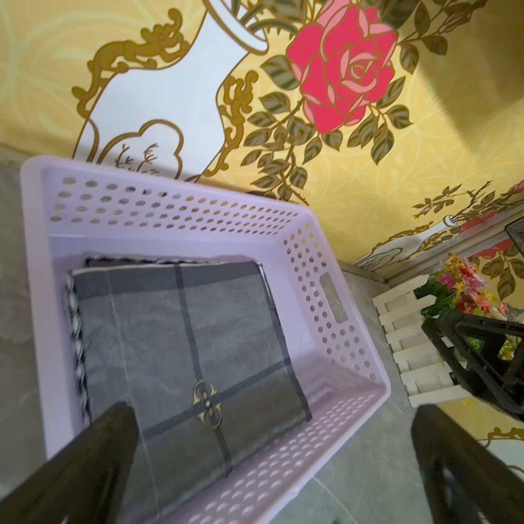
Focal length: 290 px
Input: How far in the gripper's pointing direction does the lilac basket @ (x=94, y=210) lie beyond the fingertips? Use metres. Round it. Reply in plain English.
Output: The along-axis distance from the fingertips to the lilac basket @ (x=94, y=210) works out to 0.18 m.
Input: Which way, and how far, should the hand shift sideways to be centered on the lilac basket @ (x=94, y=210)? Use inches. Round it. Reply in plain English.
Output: Seen from the wrist camera, the lilac basket @ (x=94, y=210) is offset from the fingertips by 6 in left.
